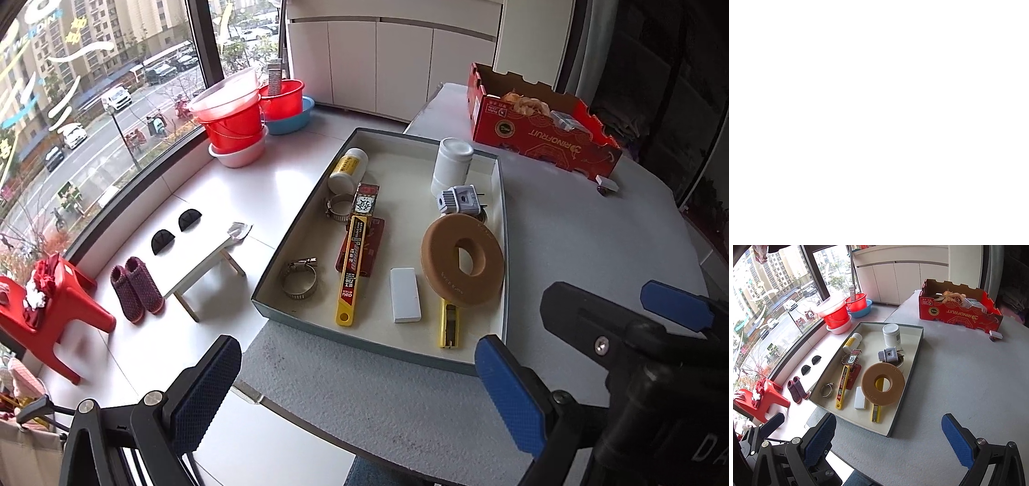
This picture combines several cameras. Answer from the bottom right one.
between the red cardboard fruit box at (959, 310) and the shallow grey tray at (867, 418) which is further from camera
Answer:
red cardboard fruit box
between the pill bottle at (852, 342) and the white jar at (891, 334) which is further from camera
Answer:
pill bottle
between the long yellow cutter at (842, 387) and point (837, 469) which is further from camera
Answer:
point (837, 469)
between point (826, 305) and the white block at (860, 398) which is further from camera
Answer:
point (826, 305)
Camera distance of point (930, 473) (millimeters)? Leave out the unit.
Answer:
151
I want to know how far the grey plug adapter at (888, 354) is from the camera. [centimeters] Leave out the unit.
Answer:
26.9
